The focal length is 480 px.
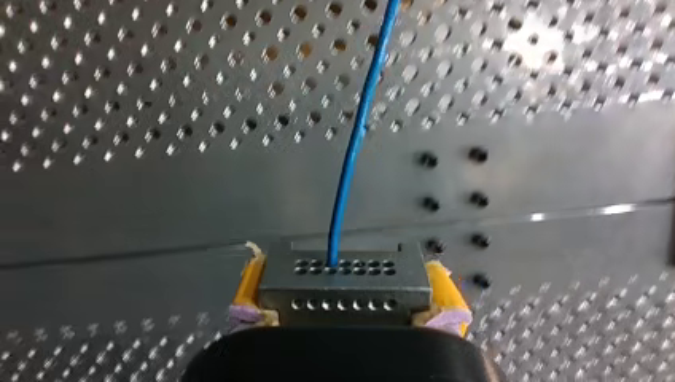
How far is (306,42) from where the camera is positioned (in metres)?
0.276

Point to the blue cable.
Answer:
[355, 134]

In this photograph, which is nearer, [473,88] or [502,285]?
[473,88]

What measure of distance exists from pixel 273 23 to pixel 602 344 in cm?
31.4

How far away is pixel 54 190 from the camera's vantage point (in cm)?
30.8

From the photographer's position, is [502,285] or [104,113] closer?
[104,113]

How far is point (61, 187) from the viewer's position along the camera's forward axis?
0.307m

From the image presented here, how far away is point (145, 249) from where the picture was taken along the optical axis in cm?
32.2

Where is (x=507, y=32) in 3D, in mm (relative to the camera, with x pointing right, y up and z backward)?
(95, 98, -274)

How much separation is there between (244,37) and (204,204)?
0.352ft

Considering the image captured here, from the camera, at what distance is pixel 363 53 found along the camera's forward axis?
277 millimetres

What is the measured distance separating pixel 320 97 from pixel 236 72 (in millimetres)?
51

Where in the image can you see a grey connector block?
(343, 293)

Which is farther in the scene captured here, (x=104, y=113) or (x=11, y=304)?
(x=11, y=304)

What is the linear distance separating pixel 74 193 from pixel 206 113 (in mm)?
103

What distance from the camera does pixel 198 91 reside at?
0.937 ft

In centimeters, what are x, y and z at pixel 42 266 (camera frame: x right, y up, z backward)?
(-20.2, -4.2, -32.7)

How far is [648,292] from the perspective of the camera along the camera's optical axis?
33.1cm

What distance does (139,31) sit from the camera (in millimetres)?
274
